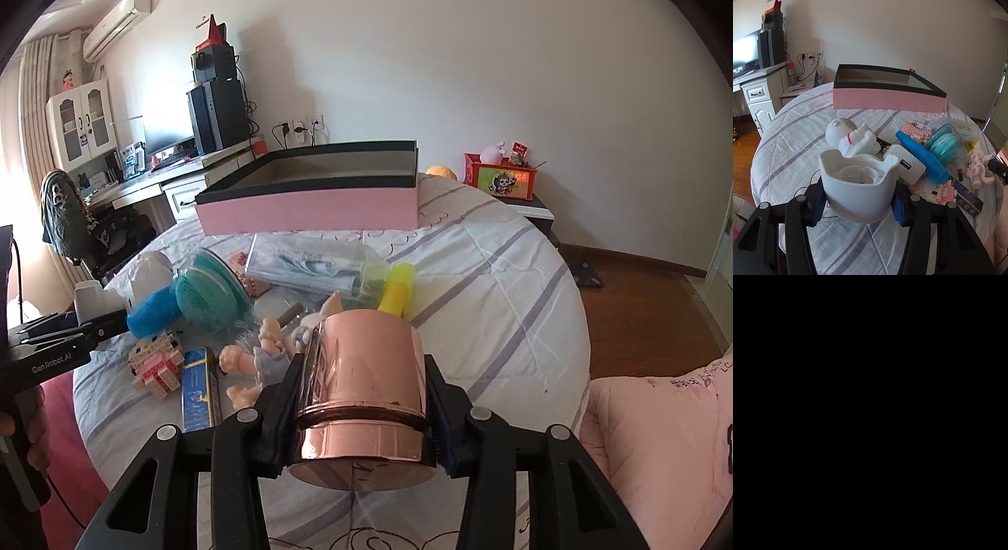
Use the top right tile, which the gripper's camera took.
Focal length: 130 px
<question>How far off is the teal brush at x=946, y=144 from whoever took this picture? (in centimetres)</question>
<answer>13.4 centimetres</answer>
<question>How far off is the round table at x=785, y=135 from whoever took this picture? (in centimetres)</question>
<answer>18.0 centimetres</answer>
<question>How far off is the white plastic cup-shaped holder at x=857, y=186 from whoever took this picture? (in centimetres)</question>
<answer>7.0 centimetres</answer>
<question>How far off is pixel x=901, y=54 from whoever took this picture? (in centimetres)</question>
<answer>126.9 centimetres</answer>
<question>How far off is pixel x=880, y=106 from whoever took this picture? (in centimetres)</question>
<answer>28.2 centimetres</answer>
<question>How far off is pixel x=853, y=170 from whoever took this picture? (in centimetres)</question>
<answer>9.4 centimetres</answer>
